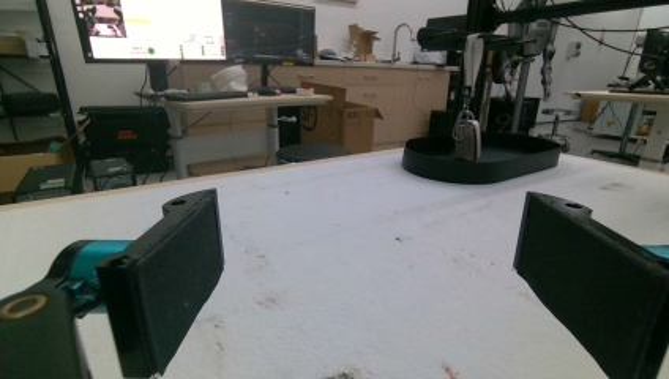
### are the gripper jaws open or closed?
wide open

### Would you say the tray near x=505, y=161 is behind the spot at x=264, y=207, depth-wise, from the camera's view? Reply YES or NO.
YES

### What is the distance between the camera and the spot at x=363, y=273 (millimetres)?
approximately 245 millimeters

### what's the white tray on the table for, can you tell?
The tray on the table is black, not white, and its purpose isn't clear from the photo.

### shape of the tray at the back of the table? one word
oval

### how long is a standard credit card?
A standard credit card is about 85.6 mm long.

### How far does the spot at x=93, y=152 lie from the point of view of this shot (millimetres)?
approximately 1828 millimeters

